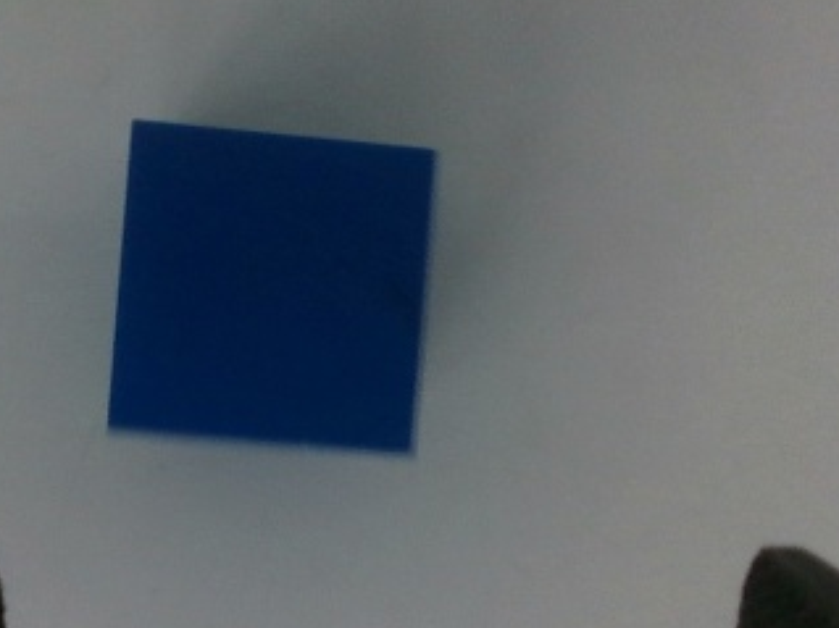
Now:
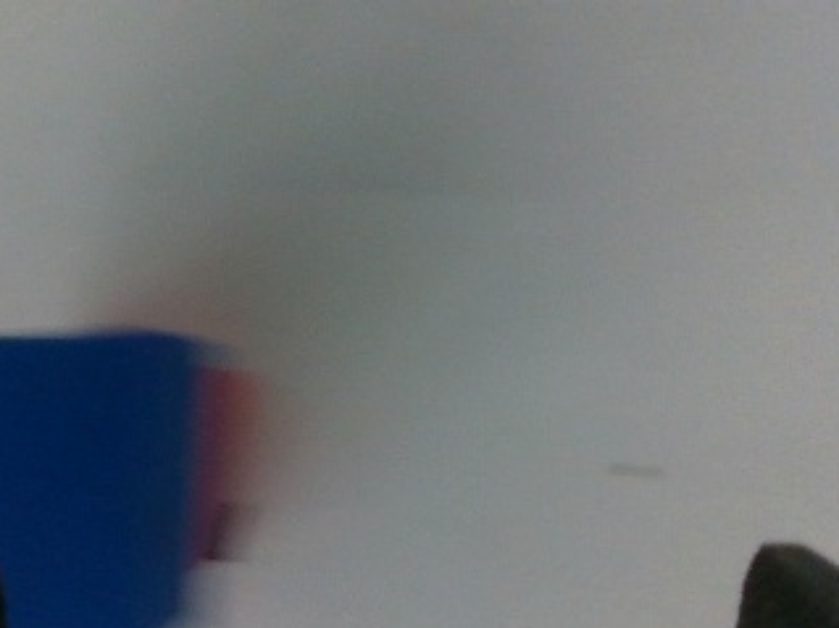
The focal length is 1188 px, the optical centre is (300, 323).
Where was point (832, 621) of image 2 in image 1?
on the gripper
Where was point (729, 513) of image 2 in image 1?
out of view
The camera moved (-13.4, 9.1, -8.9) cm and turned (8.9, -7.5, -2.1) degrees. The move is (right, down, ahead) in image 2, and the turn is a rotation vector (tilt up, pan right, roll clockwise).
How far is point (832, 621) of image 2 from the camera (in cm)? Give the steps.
Match in image 1: it moves with the camera, so can't triangulate
Depth ≈ 9.8 cm
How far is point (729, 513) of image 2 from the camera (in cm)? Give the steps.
Match in image 1: out of view, so can't triangulate
Depth ≈ 32.2 cm
